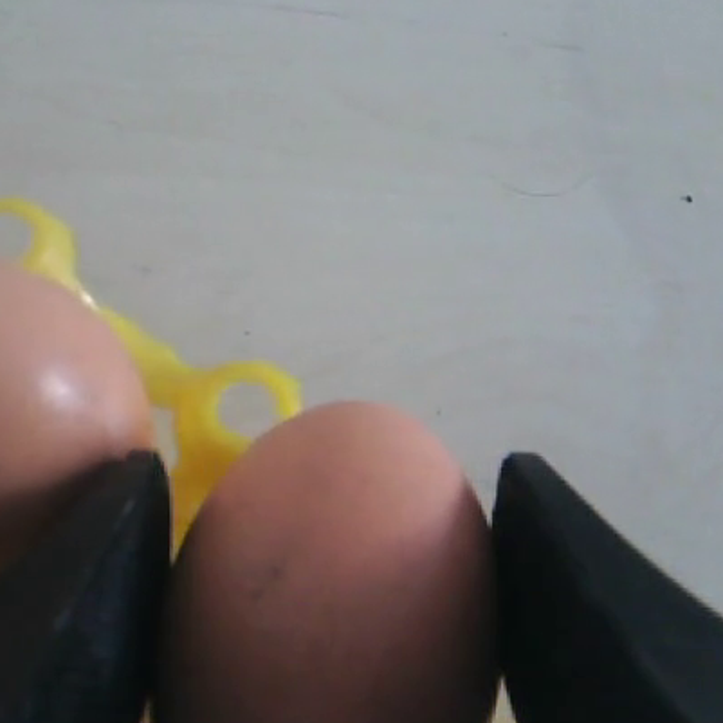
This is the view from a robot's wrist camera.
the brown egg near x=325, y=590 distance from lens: 0.094 m.
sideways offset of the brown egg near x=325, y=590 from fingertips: Left by 0.001 m.
